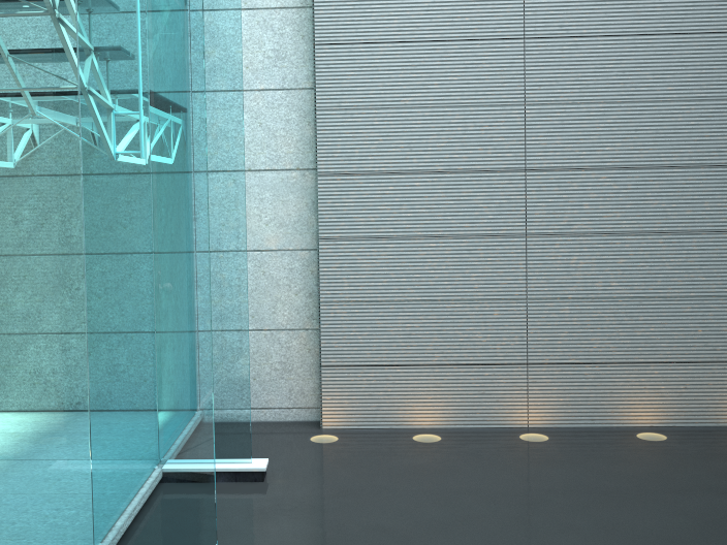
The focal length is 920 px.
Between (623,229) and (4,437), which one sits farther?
(623,229)

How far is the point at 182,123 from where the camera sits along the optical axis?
2.67 m

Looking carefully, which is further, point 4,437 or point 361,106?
point 361,106

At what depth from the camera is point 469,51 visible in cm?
434

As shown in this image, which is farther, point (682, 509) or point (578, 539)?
point (682, 509)

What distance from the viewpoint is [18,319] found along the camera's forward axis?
2157 millimetres

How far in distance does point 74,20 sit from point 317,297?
2260 millimetres

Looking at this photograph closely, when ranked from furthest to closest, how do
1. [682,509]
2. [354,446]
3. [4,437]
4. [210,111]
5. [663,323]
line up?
[663,323]
[354,446]
[210,111]
[682,509]
[4,437]

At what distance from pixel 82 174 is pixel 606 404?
286 centimetres

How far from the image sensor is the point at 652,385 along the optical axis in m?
4.49

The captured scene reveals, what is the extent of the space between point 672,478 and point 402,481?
106 cm

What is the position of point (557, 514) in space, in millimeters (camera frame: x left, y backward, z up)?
(-677, -3299, -849)

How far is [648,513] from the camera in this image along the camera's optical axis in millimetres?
3312

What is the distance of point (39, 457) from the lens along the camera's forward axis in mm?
2303

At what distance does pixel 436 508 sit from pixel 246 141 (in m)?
2.10

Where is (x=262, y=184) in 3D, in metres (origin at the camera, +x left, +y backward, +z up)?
(0.51, -4.57, 0.44)

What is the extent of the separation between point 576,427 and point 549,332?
476 millimetres

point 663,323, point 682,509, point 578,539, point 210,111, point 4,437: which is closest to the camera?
point 4,437

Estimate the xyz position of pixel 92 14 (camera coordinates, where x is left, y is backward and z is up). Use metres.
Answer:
(0.80, -2.64, 0.76)

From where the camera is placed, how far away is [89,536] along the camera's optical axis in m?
2.73

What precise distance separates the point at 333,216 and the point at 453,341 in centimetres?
84

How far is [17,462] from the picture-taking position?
84.5 inches

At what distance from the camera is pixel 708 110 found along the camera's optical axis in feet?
14.4
